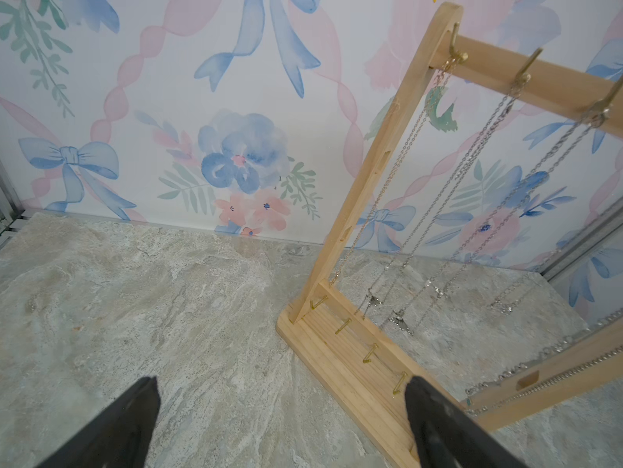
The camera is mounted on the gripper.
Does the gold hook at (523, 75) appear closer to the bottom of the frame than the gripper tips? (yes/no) No.
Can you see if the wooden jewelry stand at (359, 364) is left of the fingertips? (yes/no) No.
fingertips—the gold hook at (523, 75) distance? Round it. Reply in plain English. It's 27 cm.
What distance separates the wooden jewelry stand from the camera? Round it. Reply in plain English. 38 cm, roughly.
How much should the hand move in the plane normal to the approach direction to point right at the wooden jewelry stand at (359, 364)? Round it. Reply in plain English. It's 11 cm right and 24 cm down.
